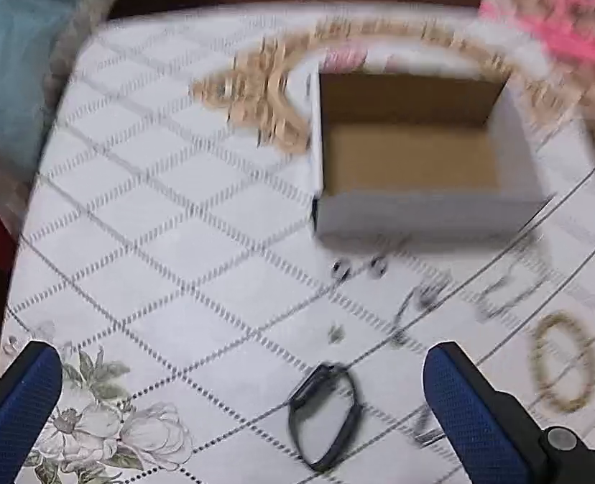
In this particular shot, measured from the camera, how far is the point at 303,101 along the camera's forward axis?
41.1 cm

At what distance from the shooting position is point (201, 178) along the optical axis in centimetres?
37.8

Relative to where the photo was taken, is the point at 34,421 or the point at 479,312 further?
the point at 479,312

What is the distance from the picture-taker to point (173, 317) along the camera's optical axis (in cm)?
33.0

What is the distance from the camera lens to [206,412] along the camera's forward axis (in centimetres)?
30.2

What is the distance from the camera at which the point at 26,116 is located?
370 millimetres

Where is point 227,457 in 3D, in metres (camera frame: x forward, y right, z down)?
(0.289, -0.046, 0.156)

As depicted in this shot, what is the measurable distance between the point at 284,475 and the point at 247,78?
0.363 metres

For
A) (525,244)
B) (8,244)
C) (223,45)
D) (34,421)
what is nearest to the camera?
(34,421)

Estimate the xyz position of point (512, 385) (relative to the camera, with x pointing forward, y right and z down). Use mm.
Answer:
(307, 172, 114)

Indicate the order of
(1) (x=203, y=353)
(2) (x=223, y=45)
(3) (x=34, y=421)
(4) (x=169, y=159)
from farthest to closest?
(2) (x=223, y=45) → (4) (x=169, y=159) → (1) (x=203, y=353) → (3) (x=34, y=421)

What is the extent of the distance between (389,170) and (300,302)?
0.459 ft

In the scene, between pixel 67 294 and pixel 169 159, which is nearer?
pixel 67 294

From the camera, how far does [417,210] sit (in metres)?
0.308

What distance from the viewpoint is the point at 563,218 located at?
0.362 metres

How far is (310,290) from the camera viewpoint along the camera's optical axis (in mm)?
339

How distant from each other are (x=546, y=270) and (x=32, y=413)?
381mm

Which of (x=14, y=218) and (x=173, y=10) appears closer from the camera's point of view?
(x=14, y=218)

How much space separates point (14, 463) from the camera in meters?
0.073

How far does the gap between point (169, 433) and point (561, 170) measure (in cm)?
42.4

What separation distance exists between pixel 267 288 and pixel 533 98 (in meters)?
0.351

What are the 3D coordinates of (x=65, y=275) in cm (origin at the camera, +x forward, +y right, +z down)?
(34.1, -19.8, 3.1)

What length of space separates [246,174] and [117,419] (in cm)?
23.1
